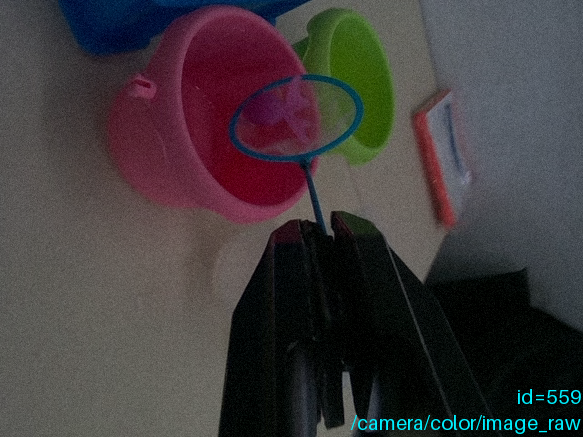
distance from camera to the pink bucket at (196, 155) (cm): 16.8
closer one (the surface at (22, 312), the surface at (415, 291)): surface at (415, 291)
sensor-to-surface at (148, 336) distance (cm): 23.6
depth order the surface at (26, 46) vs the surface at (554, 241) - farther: surface at (554, 241)
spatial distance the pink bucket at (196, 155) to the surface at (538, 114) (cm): 71.6
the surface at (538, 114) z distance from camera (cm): 65.5
